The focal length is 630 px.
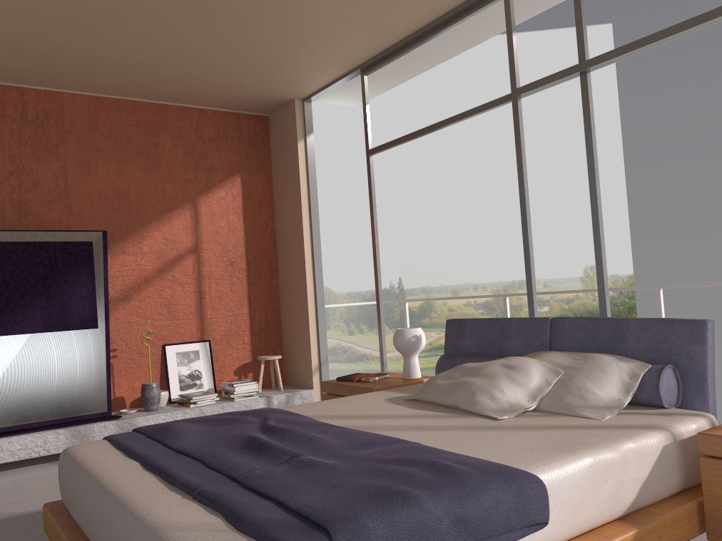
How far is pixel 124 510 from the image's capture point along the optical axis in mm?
1887

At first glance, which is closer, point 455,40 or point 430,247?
point 455,40

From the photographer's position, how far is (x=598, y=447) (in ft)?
7.14

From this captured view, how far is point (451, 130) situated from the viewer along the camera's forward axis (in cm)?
2310

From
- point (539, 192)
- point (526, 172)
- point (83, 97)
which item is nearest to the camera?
point (526, 172)

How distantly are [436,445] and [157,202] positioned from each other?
4.50 meters

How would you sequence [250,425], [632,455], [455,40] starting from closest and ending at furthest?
[632,455], [250,425], [455,40]

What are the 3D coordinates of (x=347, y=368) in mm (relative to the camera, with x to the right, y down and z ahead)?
(-508, 3597, 23107)

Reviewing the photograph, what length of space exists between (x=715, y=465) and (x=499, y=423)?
79 cm

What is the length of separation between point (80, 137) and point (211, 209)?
1.35 metres

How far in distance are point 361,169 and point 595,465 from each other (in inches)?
854

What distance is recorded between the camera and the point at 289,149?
644 centimetres

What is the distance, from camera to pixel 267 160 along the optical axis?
674 centimetres

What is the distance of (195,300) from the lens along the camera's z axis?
20.2 ft

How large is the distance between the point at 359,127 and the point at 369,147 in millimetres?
18340

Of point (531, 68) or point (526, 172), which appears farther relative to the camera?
point (531, 68)

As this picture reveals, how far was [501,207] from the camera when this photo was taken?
22852 millimetres

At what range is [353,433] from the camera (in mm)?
2561

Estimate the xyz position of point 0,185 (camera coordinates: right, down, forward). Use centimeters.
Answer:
(-302, -71, 529)

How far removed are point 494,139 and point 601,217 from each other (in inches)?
790

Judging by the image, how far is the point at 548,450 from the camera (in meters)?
2.18

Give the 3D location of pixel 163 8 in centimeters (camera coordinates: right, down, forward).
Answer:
(-132, -176, 423)

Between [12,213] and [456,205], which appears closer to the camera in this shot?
[12,213]
